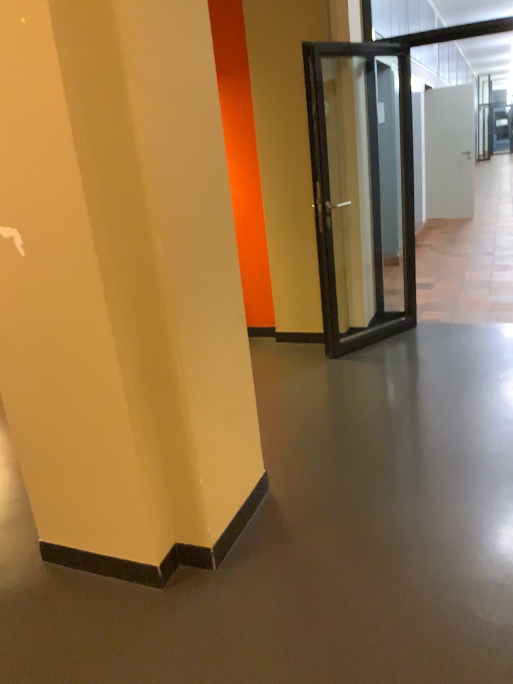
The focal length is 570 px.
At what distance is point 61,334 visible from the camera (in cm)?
183

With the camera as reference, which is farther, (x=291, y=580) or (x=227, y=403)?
(x=227, y=403)

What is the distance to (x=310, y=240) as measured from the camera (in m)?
4.11

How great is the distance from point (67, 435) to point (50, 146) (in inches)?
37.5

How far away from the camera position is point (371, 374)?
366 centimetres

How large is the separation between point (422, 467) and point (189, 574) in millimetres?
1132

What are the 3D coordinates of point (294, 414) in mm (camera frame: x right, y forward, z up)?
(218, 3229, -449)

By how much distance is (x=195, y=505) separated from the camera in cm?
205

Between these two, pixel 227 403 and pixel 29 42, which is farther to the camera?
pixel 227 403

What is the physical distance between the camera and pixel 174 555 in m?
2.12

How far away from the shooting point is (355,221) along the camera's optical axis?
418cm

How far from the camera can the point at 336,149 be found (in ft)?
12.9

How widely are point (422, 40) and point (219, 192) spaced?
2625mm

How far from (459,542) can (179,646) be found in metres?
1.04

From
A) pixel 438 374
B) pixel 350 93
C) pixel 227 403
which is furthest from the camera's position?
pixel 350 93

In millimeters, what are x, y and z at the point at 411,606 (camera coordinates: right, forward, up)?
(494, 1810, -860)

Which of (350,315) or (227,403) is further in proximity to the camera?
(350,315)

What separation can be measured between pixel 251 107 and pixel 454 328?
87.0 inches

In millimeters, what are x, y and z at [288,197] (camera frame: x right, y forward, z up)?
(238, 4105, 981)

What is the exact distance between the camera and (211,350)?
2.07 metres

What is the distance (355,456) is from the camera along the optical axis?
272 centimetres

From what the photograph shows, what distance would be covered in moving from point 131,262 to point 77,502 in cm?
92

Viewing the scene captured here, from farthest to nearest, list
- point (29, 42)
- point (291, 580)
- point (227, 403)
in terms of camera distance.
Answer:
point (227, 403) > point (291, 580) > point (29, 42)
